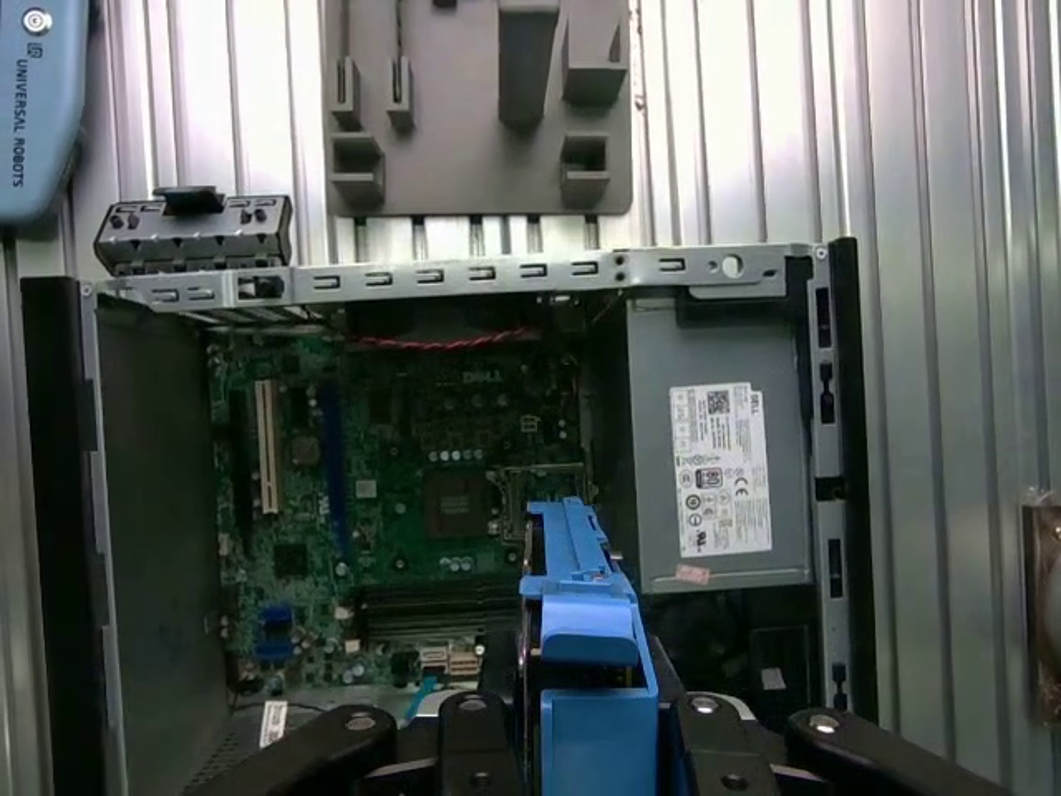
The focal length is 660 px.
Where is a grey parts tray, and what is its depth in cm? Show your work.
Position in the image: (469, 106)
Edges: (325, 107), (629, 107)
Size in the image = 629 - 325 = 304 px
Physical size ~ 20.4 cm
Distance = focal length * physical size / size in the image = 660 * 20.4 / 304 = 44.3 cm
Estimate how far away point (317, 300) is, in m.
0.277
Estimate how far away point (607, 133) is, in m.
0.452
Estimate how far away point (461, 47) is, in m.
0.445
